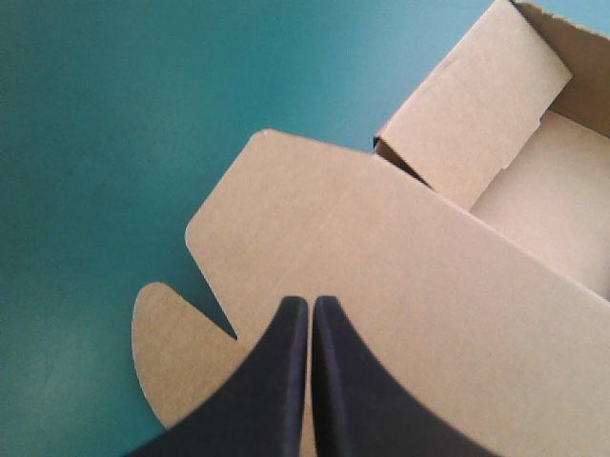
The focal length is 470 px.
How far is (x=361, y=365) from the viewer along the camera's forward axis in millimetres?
87

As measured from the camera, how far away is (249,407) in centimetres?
7.2

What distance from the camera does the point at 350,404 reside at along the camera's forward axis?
73 millimetres

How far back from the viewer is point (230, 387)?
7.7 centimetres

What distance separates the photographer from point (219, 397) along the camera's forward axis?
0.242 ft

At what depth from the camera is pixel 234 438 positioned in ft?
0.21

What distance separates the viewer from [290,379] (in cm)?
8.1

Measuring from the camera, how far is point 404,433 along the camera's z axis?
65mm

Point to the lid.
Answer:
(400, 267)
